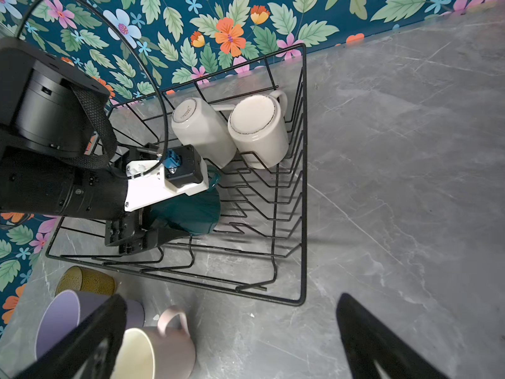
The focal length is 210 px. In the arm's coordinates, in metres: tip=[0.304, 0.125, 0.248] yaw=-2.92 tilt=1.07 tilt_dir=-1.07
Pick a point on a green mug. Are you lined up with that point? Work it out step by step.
Green mug: at (190, 213)
Going straight down, the gripper lands at: (307, 316)
Gap right in the image: about -0.108 m
Gap up in the image: about 0.106 m
Image right, in the arm's axes = (cos(yaw), sin(yaw)) = (cos(-2.92), sin(-2.92)) = (-0.976, -0.220)
Image up, in the arm's axes = (-sin(yaw), cos(yaw)) = (0.220, -0.976)
Move = gap right * image right + gap up * image up = -0.108 * (-0.976, -0.220) + 0.106 * (0.220, -0.976) = (0.129, -0.080) m
New position = tip + move = (0.304, 0.125) + (0.129, -0.080) = (0.433, 0.045) m
Length of the move = sqrt(0.129^2 + (-0.080)^2) = 0.152 m
Lined up (within 0.02 m)? 0.152 >= 0.02, so no
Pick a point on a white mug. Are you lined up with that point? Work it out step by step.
White mug: at (203, 131)
Going straight down, the gripper lands at: (307, 316)
Gap right in the image: about -0.093 m
Gap up in the image: about 0.231 m
Image right, in the arm's axes = (cos(yaw), sin(yaw)) = (cos(-2.92), sin(-2.92)) = (-0.976, -0.220)
Image up, in the arm's axes = (-sin(yaw), cos(yaw)) = (0.220, -0.976)
Move = gap right * image right + gap up * image up = -0.093 * (-0.976, -0.220) + 0.231 * (0.220, -0.976) = (0.142, -0.205) m
New position = tip + move = (0.304, 0.125) + (0.142, -0.205) = (0.446, -0.080) m
Length of the move = sqrt(0.142^2 + (-0.205)^2) = 0.249 m
Lined up (within 0.02 m)? 0.249 >= 0.02, so no
